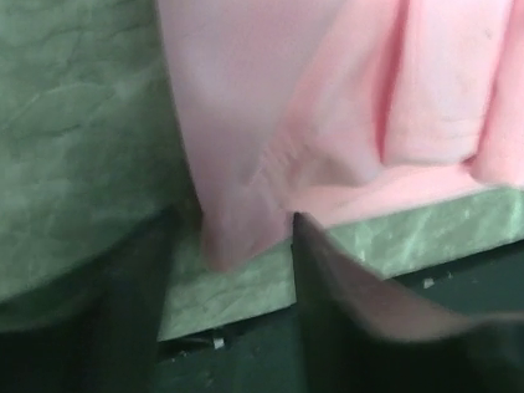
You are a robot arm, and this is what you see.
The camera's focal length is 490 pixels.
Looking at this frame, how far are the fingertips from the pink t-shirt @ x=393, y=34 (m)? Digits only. 0.078
